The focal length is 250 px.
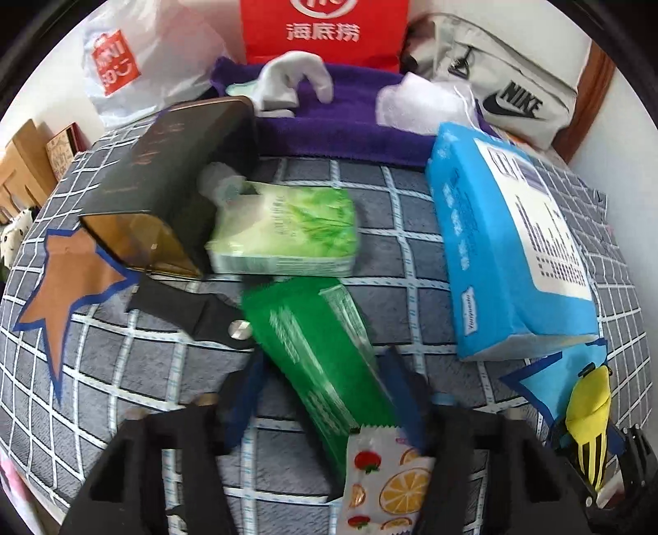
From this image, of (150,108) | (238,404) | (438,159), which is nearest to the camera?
(238,404)

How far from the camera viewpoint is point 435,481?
0.145 feet

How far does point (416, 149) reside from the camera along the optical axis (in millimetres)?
170

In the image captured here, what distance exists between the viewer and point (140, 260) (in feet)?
0.418

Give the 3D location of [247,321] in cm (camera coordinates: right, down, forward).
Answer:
(-3.9, 1.8, 12.3)

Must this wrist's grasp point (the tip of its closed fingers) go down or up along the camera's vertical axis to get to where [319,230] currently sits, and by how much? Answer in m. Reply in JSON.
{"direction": "up", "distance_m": 0.064}

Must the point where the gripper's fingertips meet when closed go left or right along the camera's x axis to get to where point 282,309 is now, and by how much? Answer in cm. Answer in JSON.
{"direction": "left", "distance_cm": 2.0}

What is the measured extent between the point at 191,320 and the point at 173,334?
14 mm

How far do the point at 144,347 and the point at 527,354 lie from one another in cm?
22.4

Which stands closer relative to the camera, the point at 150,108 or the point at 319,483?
the point at 319,483

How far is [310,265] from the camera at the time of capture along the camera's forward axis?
0.125m

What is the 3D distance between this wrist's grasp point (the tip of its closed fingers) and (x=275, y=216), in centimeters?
7.8

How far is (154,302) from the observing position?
128 millimetres

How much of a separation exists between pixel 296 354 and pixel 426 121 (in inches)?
9.67

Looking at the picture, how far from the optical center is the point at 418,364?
4.78 inches

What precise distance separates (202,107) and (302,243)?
0.412ft

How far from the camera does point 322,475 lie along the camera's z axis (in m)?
0.095

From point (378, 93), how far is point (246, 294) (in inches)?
12.26

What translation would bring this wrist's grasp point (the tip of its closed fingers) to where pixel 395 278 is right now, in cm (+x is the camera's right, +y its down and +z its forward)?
(4.1, -3.9, 1.3)

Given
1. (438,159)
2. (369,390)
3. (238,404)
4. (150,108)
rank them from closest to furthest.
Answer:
(238,404), (369,390), (438,159), (150,108)

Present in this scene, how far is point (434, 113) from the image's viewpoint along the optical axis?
0.657 feet

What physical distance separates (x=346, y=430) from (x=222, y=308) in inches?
3.51

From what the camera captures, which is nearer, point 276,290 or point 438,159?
point 276,290

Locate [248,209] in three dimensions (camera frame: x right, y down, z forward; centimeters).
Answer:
(-4.3, -4.3, 13.3)

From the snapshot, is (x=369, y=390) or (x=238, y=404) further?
(x=369, y=390)

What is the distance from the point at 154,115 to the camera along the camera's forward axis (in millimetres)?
242

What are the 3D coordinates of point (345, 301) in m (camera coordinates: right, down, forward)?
(0.010, 0.008, 0.129)
